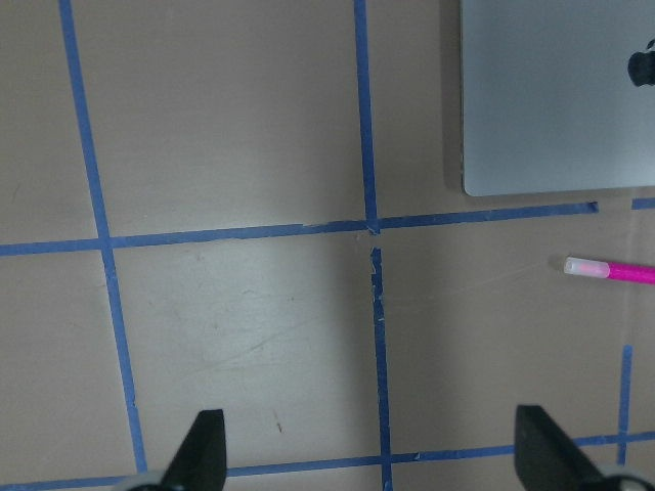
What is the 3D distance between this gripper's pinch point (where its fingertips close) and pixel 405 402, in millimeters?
328

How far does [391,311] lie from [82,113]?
324mm

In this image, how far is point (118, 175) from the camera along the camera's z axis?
0.42m

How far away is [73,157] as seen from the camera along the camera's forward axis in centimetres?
41.1

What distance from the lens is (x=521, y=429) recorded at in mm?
141

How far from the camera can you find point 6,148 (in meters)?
0.41

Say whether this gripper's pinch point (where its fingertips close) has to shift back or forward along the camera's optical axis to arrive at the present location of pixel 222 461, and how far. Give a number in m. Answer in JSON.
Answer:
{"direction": "back", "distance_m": 0.019}

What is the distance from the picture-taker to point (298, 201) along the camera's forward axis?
16.73 inches

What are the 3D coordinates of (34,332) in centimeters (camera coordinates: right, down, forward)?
(-27.6, 8.0, 44.1)

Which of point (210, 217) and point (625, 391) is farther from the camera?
point (625, 391)

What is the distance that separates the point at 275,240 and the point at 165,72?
171 millimetres

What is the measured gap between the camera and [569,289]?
0.45 meters

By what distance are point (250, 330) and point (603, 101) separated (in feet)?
1.23

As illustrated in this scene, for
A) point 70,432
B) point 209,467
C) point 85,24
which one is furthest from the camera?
point 70,432

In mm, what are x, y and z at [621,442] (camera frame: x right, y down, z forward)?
(298, 200, 483)

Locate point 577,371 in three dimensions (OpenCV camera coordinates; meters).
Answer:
(0.243, 0.122, 0.466)

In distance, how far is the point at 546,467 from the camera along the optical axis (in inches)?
4.88

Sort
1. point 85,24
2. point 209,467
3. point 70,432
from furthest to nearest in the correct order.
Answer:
point 70,432
point 85,24
point 209,467

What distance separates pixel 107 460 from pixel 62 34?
0.40 m

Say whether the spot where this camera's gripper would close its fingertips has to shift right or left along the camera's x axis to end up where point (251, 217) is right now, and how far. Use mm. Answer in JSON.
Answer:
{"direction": "left", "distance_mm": 83}

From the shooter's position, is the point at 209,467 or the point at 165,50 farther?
the point at 165,50

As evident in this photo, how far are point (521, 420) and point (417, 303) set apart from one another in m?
0.31

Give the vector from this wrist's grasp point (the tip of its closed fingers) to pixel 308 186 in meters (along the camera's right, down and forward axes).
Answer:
(-0.032, -0.112, 0.262)

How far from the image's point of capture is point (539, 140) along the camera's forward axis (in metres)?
0.41

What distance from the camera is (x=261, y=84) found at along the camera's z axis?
404 mm

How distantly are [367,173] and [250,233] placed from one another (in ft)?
0.39

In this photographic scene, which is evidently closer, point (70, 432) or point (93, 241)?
point (93, 241)
